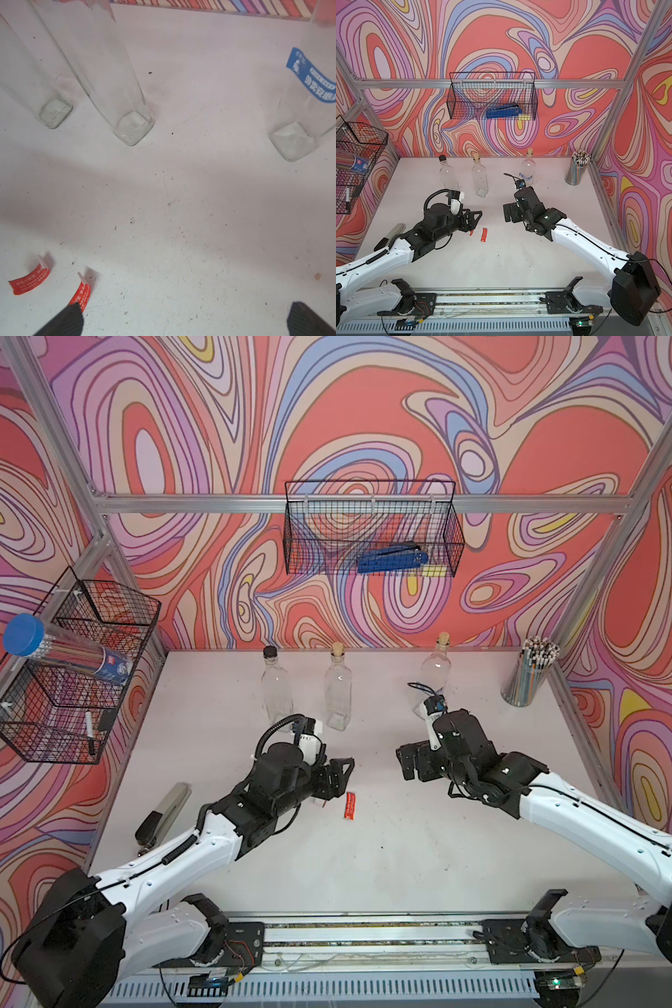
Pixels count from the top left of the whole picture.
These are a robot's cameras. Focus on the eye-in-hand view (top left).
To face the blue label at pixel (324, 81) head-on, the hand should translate 4.5 in to the right and 3.3 in up.
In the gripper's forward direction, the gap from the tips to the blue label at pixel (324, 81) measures 5.5 in.
